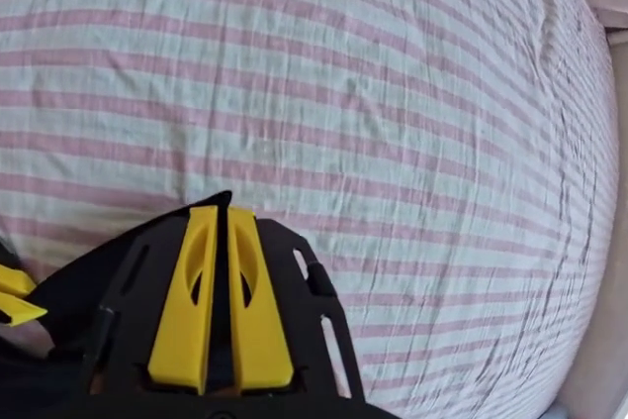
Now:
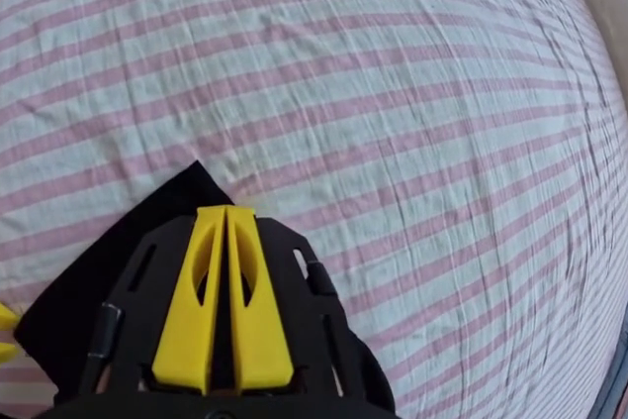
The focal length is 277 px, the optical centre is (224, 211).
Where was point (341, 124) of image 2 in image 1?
[365, 200]
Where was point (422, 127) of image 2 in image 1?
[421, 226]
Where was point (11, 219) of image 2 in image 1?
[59, 160]
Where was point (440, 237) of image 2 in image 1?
[393, 309]
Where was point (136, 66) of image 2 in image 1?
[229, 75]
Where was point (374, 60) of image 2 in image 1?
[414, 160]
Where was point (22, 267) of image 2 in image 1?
[54, 208]
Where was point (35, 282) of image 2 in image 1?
[62, 225]
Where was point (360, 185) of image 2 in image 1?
[354, 250]
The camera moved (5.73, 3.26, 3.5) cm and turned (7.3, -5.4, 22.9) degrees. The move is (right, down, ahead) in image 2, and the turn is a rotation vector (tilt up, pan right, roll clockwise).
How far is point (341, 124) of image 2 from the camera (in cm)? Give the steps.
Match in image 1: (365, 200)
Lens distortion: too large to triangulate
Depth ≈ 20.9 cm
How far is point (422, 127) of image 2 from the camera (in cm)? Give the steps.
Match in image 1: (421, 226)
Lens distortion: too large to triangulate
Depth ≈ 20.9 cm
